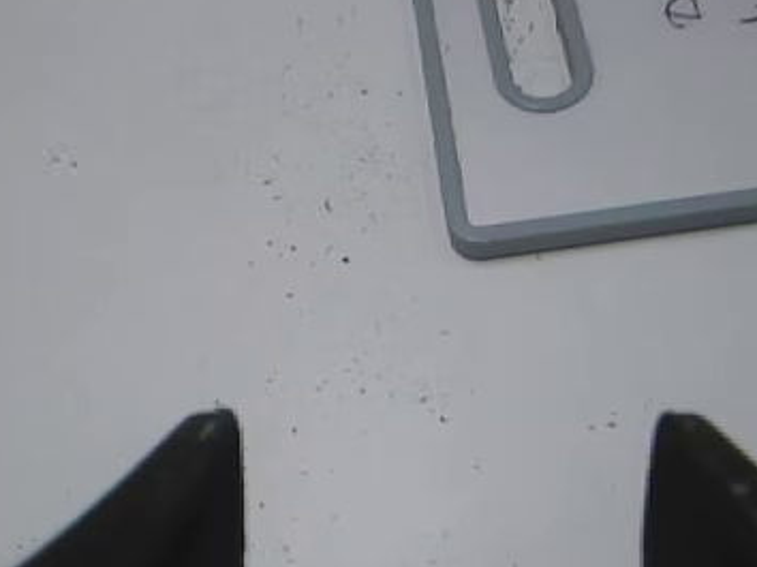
The board near (634, 191) lies ahead of the gripper tips, along the gripper axis, by 0.265 m.
To reach the board near (634, 191), the hand has to go right.
